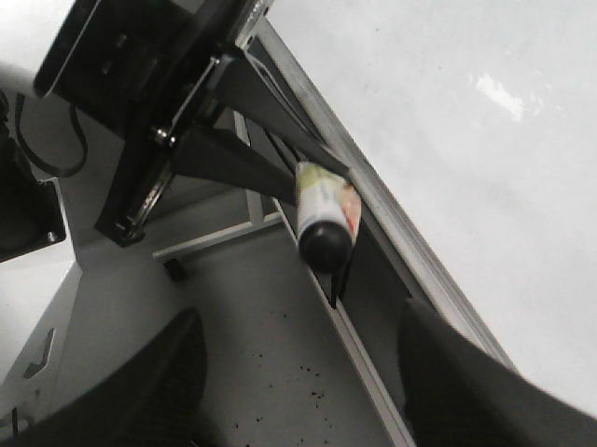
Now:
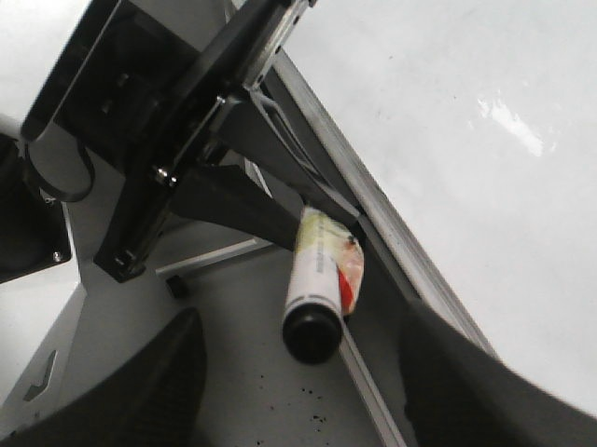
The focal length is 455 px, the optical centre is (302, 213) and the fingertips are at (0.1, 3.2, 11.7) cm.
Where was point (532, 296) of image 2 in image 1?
[516, 264]
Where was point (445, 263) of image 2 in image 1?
[431, 232]
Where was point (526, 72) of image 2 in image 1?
[508, 41]
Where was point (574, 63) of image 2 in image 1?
[554, 31]
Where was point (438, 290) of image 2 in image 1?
[425, 259]
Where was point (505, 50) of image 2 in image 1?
[488, 20]
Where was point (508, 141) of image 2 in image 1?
[493, 108]
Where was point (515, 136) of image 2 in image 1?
[499, 104]
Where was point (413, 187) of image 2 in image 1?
[400, 157]
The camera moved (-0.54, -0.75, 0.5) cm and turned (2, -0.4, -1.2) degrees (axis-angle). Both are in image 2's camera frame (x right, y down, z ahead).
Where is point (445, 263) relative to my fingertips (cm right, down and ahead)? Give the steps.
Same point in image 1: (431, 232)
Lens distortion: small
Corrected for the turn = (431, 232) rotated by (-2, 0.4, 1.2) degrees = (434, 251)
Shift in y = 251 - 263 = -12 px
Pixels from centre = 251 - 213 = 38 px
Depth = (focal length × move down - pixels from centre × move ahead) / shift = (455 × (-0.75) - 38 × 0.5) / (-12) = (-341.25 - 19) / (-12) = -360.25 / (-12) = 30.0 cm
Right of the camera = (x - centre x) × depth / focal length = (445 - 302) × 30.0 / 455 = 9.4 cm
Down from the camera = (y - centre y) × depth / focal length = (263 - 213) × 30.0 / 455 = 3.3 cm
Offset = (right, down, depth) - fingertips = (9.4, 3.3, 30.0) - (0.1, 3.2, 11.7) = (9.3, 0.1, 18.3) cm
Between the fingers? no
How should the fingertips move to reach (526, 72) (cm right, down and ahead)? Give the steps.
Same point in image 1: (508, 41)
Lens distortion: small
Corrected for the turn = (508, 41) rotated by (-2, 0.4, 1.2) degrees = (513, 63)
Shift in x = 513 - 526 = -13 px
Pixels from centre = 513 - 302 = 211 px
Depth = (focal length × move right - pixels from centre × move ahead) / shift = (455 × (-0.54) - 211 × 0.5) / (-13) = (-245.7 - 105.5) / (-13) = -351.2 / (-13) = 27.0 cm
Right of the camera ≈ 13.2 cm
Down from the camera ≈ -8.3 cm
Offset = (right, down, depth) - fingertips = (13.2, -8.3, 27.0) - (0.1, 3.2, 11.7) = (13.1, -11.5, 15.3) cm
Between the fingers? no
